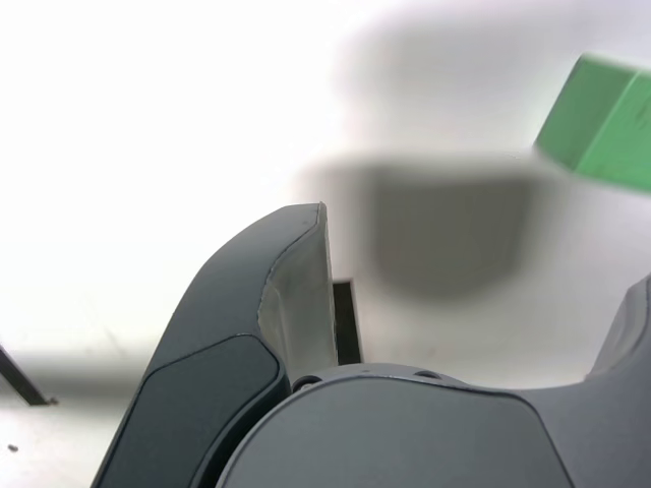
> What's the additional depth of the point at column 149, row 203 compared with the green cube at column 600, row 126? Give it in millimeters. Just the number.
75
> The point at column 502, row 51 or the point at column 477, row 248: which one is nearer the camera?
point at column 502, row 51
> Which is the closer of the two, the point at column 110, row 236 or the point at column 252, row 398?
point at column 252, row 398
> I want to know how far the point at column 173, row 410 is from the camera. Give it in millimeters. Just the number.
64
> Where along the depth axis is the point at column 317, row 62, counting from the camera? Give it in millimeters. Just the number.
174
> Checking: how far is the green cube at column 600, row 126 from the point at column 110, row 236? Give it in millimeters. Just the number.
247
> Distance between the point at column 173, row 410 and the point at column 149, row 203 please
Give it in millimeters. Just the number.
178
